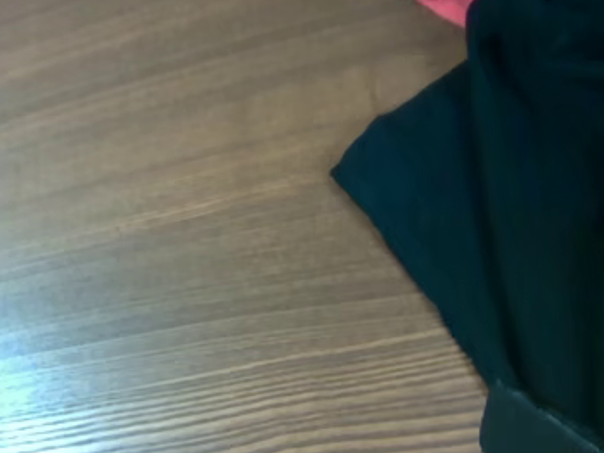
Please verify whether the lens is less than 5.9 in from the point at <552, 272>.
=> No.
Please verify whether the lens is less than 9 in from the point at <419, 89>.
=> No.
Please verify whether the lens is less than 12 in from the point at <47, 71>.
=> No.
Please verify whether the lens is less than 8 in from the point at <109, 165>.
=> No.
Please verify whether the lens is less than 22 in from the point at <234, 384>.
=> Yes.
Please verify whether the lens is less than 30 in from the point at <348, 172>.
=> Yes.
